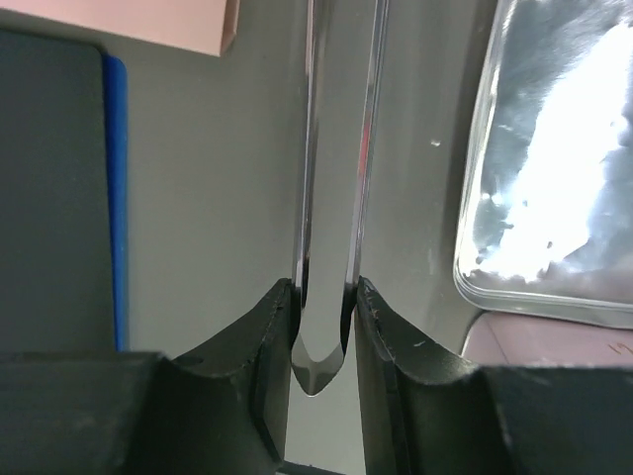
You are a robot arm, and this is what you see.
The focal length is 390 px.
Q: I want to know how far pixel (x=280, y=399) is from pixel (x=552, y=289). [centimetres] Return JSON.
A: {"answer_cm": 16.3}
Q: I want to know how far pixel (x=519, y=233) is from pixel (x=232, y=241). [centimetres] Return JSON.
A: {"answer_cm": 14.8}
Q: I want to know how far pixel (x=140, y=192) is from pixel (x=457, y=89). [centimetres] Return JSON.
A: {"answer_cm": 16.7}
Q: Please tell me the depth of pixel (x=552, y=289) as seen from the camera. [centimetres] Return JSON.
A: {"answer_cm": 19.7}
Q: Relative to the camera, is pixel (x=140, y=192) nearer than pixel (x=457, y=89)? Return JSON.
A: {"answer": false}
